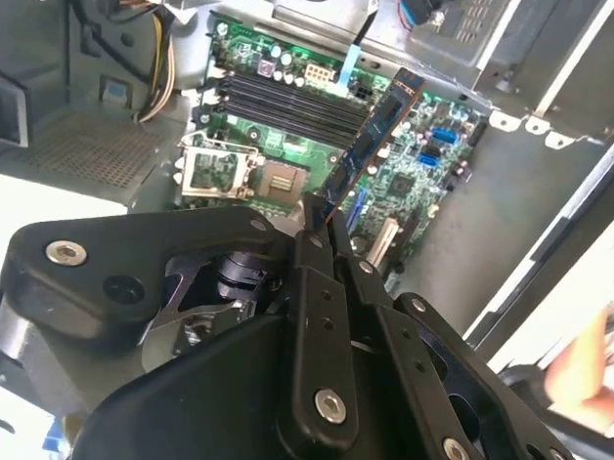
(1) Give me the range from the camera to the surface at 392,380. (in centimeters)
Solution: 7.7cm from the camera.
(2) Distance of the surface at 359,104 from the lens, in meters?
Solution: 0.330m or so.
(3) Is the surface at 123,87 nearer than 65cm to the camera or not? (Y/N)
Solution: Y.
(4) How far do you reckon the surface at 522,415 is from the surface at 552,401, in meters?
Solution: Roughly 0.687m.
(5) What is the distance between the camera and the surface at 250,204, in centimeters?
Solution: Roughly 37.9cm.
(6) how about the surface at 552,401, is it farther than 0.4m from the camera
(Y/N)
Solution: Y.
